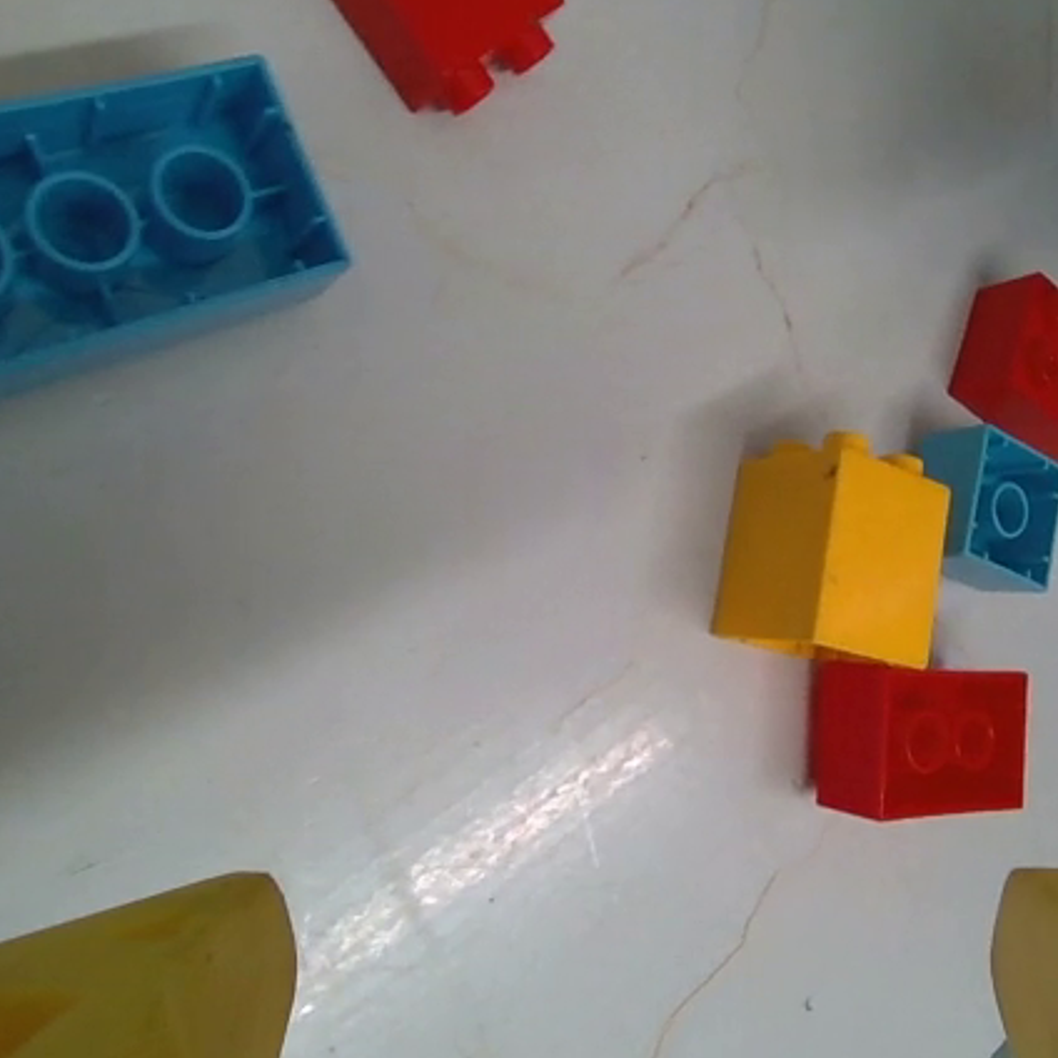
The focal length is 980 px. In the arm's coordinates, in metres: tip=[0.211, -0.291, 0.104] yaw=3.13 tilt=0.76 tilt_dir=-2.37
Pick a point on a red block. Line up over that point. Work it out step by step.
Red block: at (1041, 370)
Where the gripper would land: (353, 795)
Offset right in the picture ~ 0.160 m
Offset up in the picture ~ 0.087 m
Picture right, in the arm's axes = (cos(yaw), sin(yaw)) = (cos(3.13), sin(3.13)) = (-1.000, 0.012)
Picture up, in the arm's axes = (-sin(yaw), cos(yaw)) = (-0.012, -1.000)
Move = offset right * picture right + offset up * picture up = 0.160 * (-1.000, 0.012) + 0.087 * (-0.012, -1.000) = (-0.161, -0.085) m
Target = tip + move = (0.211, -0.291) + (-0.161, -0.085) = (0.050, -0.376) m
Distance to move = sqrt((-0.161)**2 + (-0.085)**2) = 0.182 m
Lined up before moving (within 0.02 m)? 0.182 >= 0.02, so no
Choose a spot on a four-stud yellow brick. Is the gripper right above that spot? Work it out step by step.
Four-stud yellow brick: at (837, 527)
Where the gripper would land: (353, 795)
Offset right in the picture ~ 0.081 m
Offset up in the picture ~ 0.045 m
Picture right, in the arm's axes = (cos(yaw), sin(yaw)) = (cos(3.13), sin(3.13)) = (-1.000, 0.012)
Picture up, in the arm's axes = (-sin(yaw), cos(yaw)) = (-0.012, -1.000)
Move = offset right * picture right + offset up * picture up = 0.081 * (-1.000, 0.012) + 0.045 * (-0.012, -1.000) = (-0.082, -0.044) m
Target = tip + move = (0.211, -0.291) + (-0.082, -0.044) = (0.129, -0.335) m
Distance to move = sqrt((-0.082)**2 + (-0.044)**2) = 0.093 m
Lined up (within 0.02 m)? 0.093 >= 0.02, so no
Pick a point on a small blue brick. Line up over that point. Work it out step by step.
Small blue brick: at (1004, 485)
Where the gripper would land: (353, 795)
Offset right in the picture ~ 0.145 m
Offset up in the picture ~ 0.059 m
Picture right, in the arm's axes = (cos(yaw), sin(yaw)) = (cos(3.13), sin(3.13)) = (-1.000, 0.012)
Picture up, in the arm's axes = (-sin(yaw), cos(yaw)) = (-0.012, -1.000)
Move = offset right * picture right + offset up * picture up = 0.145 * (-1.000, 0.012) + 0.059 * (-0.012, -1.000) = (-0.146, -0.057) m
Target = tip + move = (0.211, -0.291) + (-0.146, -0.057) = (0.065, -0.348) m
Distance to move = sqrt((-0.146)**2 + (-0.057)**2) = 0.157 m
Lined up before moving (within 0.02 m)? 0.157 >= 0.02, so no
